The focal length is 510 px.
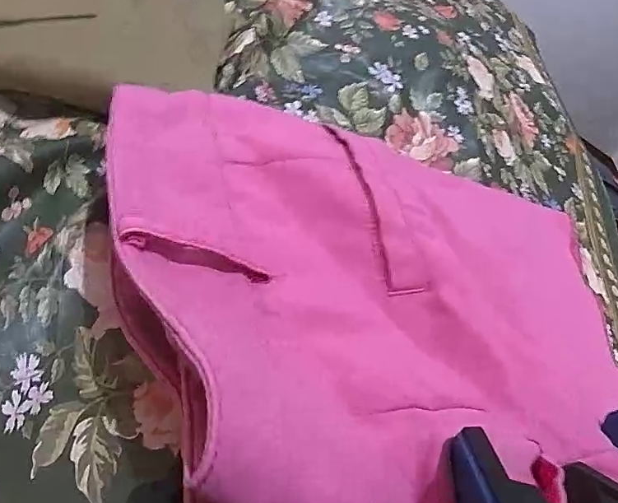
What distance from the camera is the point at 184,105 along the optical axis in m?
0.187

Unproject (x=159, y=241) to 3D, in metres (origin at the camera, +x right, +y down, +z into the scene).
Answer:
(-0.040, -0.003, 0.132)

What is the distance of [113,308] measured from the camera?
0.175 metres

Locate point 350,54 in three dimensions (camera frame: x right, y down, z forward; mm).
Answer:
(30, -150, 363)

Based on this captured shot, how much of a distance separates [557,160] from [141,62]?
0.413 m

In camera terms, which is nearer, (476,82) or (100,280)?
(100,280)

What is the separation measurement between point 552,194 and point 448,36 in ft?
0.590

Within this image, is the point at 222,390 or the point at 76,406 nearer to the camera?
the point at 222,390

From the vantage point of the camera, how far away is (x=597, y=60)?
1.743 m

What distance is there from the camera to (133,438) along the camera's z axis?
5.30 inches

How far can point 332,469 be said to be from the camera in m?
0.100

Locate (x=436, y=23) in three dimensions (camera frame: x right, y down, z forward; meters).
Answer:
(0.115, -0.216, 0.429)

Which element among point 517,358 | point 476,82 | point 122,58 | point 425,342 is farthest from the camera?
point 476,82

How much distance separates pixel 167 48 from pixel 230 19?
9.3 cm

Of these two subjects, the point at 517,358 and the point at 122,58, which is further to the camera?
the point at 122,58

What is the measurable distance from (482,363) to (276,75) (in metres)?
0.249

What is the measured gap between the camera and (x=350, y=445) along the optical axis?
0.349ft

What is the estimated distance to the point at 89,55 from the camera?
0.776 ft

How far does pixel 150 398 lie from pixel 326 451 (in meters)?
0.067

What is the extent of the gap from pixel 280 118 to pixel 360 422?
132 mm

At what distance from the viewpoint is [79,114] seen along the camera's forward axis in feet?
0.798

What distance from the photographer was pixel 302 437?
102 mm

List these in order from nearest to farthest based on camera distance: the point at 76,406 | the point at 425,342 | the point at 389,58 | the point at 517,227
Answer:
1. the point at 76,406
2. the point at 425,342
3. the point at 517,227
4. the point at 389,58
